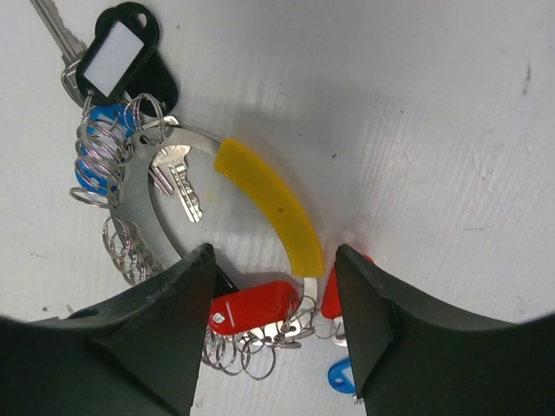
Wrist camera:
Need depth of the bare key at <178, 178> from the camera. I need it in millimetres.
Roughly 168mm from the viewpoint.
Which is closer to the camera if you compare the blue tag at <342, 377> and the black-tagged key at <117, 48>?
Should be the black-tagged key.
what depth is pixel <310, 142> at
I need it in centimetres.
15.7cm or so.
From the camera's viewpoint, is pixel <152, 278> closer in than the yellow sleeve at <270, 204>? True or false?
True
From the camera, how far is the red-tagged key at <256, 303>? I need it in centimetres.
Around 17.5cm.
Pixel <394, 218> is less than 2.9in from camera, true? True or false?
False
